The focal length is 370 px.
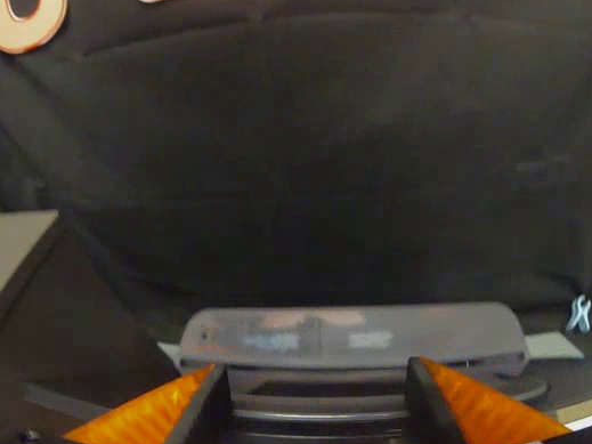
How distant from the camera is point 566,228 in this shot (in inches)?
28.78

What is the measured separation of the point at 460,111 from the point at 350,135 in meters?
0.210

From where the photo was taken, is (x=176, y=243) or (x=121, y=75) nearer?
(x=121, y=75)

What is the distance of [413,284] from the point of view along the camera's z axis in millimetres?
871

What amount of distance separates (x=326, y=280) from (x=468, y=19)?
2.337ft

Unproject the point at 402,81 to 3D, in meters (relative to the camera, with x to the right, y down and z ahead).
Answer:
(0.179, -0.276, 0.568)

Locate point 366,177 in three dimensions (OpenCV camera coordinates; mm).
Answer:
(135, -98, 694)

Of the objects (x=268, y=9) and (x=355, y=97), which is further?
(x=355, y=97)

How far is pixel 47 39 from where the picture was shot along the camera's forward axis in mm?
502

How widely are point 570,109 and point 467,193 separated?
12.33 inches

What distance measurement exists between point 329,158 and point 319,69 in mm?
192

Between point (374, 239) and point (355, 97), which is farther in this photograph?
point (374, 239)

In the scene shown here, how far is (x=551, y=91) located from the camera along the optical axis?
0.534m

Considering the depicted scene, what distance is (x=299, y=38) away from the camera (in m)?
0.531

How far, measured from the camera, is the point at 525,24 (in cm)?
45.8

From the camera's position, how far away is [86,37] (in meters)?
0.516

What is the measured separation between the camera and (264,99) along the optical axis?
0.609m

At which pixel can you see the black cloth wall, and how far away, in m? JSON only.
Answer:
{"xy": [322, 163], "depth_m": 0.683}
